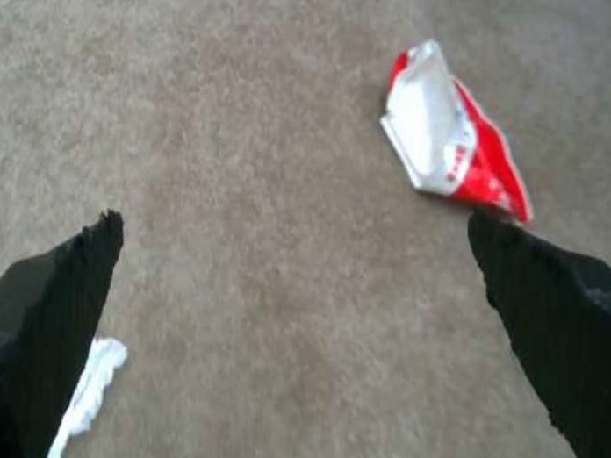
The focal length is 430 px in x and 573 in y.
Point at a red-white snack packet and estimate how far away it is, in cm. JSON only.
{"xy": [452, 137], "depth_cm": 36.1}
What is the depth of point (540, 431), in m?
0.314
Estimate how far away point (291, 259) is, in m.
0.346
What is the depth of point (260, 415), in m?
0.288
